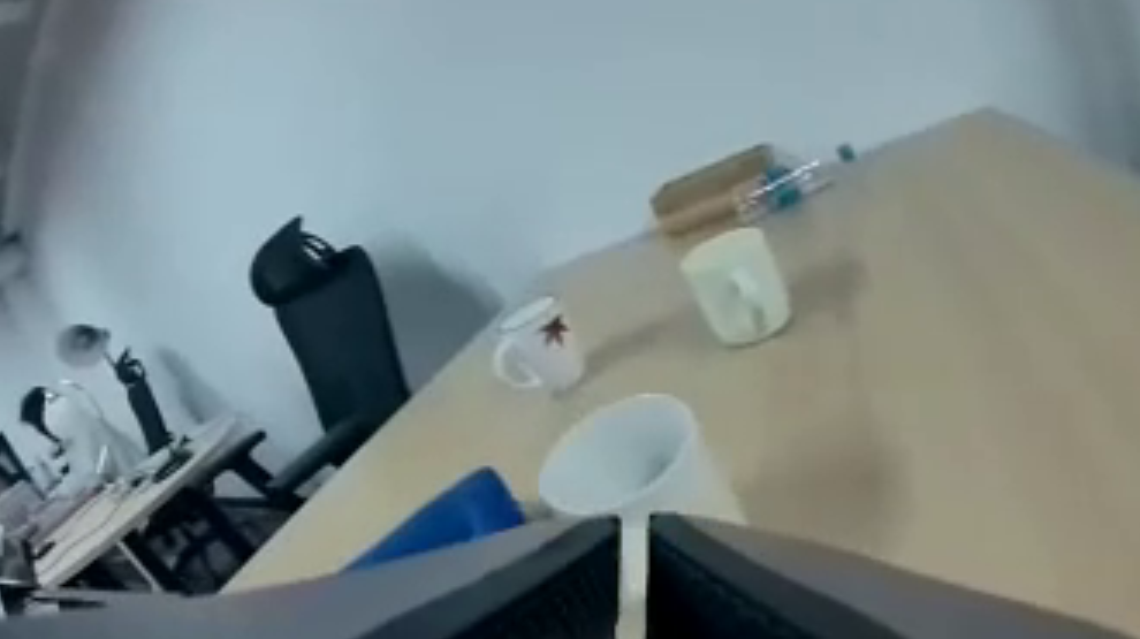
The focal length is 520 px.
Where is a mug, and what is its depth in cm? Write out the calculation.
Position in the image: (537, 350)
Edges: (538, 298), (538, 388)
Apparent span = 388 − 298 = 90 px
Actual span ≈ 10.1 cm
Depth = focal length × actual span / apparent span = 520 × 10.1 / 90 = 58.4 cm
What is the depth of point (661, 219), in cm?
95.7
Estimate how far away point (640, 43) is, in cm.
93.8
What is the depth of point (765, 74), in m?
0.903
